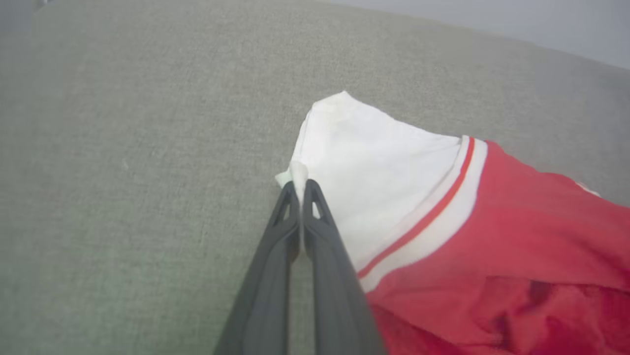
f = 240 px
From the viewpoint of this photo, the surface at (120, 26) is 22.6 cm away.
The range from the camera to the surface at (252, 145) is 17.0 cm.
When the surface at (369, 104) and the surface at (178, 234) are compared by distance to the camera, the closer is the surface at (178, 234).
The surface at (176, 168) appears at a camera distance of 15.7 cm.
The estimated depth of the surface at (141, 69) from the camera is 19.6 cm.
The surface at (412, 291) sits 13.4 cm from the camera.
